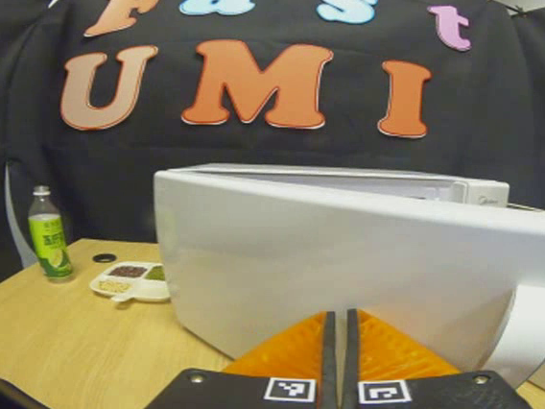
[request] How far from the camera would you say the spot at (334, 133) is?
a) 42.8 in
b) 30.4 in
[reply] b
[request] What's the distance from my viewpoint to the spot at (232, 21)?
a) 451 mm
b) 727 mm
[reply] b
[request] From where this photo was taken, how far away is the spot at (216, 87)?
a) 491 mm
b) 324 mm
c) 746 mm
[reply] c
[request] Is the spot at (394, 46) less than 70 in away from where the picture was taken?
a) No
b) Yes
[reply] b
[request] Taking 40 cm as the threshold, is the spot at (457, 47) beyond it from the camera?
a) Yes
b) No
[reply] a
